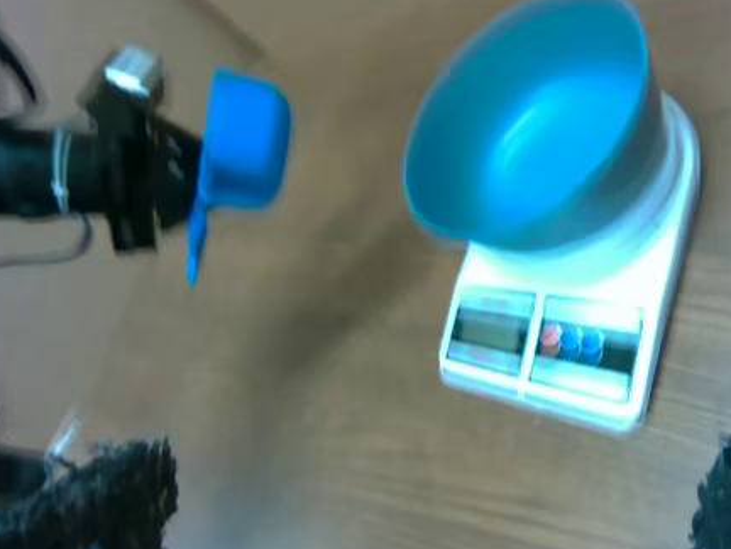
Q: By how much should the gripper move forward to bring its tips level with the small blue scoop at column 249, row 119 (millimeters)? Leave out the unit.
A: 265
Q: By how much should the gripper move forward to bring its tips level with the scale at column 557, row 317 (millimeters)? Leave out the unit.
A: 226
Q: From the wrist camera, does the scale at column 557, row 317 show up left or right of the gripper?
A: right
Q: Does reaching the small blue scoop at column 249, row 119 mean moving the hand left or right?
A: left
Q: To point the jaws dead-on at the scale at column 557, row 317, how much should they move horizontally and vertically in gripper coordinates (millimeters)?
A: right 68, then down 97
